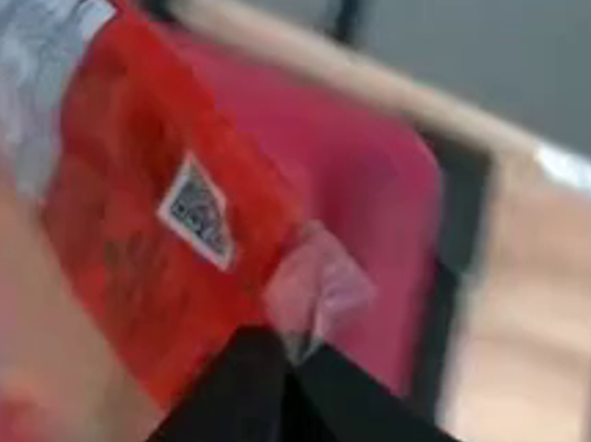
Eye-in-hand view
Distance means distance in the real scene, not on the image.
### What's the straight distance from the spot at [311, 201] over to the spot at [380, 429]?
Roughly 318 millimetres

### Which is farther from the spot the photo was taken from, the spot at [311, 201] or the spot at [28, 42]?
The spot at [311, 201]

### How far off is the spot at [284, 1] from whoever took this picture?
Roughly 1387 millimetres

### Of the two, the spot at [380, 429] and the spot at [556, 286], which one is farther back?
The spot at [556, 286]

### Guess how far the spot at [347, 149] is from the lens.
Roughly 364 millimetres

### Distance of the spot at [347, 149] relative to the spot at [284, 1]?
Roughly 1070 millimetres

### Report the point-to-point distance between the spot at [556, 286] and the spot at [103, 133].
Roughly 391 millimetres

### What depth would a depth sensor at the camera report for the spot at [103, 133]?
Roughly 130 millimetres

